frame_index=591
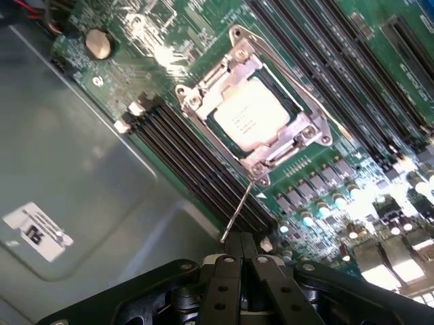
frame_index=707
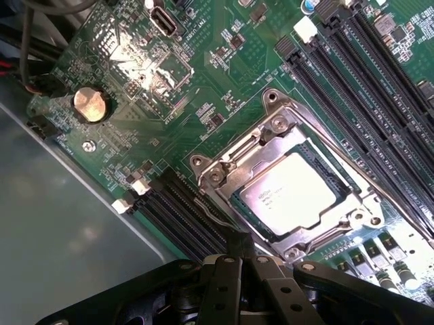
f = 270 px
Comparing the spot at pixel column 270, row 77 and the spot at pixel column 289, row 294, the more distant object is the spot at pixel column 270, row 77.
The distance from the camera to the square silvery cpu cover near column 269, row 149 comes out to 5.5 inches.
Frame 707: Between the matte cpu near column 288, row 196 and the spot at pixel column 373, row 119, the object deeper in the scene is the matte cpu near column 288, row 196.
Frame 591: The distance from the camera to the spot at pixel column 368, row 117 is 6.8 inches.
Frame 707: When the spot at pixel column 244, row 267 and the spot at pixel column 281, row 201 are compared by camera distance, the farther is the spot at pixel column 281, row 201.
